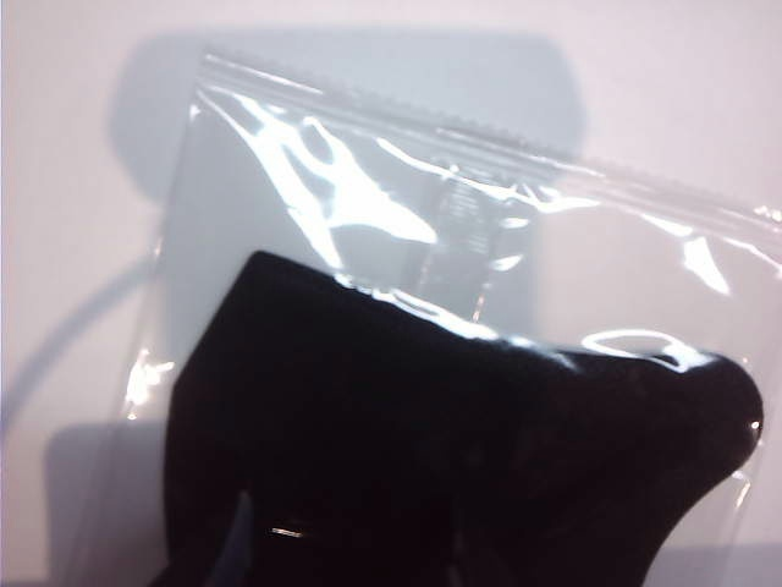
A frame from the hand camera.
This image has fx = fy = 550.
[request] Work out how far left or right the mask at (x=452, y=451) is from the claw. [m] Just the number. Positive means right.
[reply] +0.019
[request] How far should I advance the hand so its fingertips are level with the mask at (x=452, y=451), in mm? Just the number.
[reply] 8
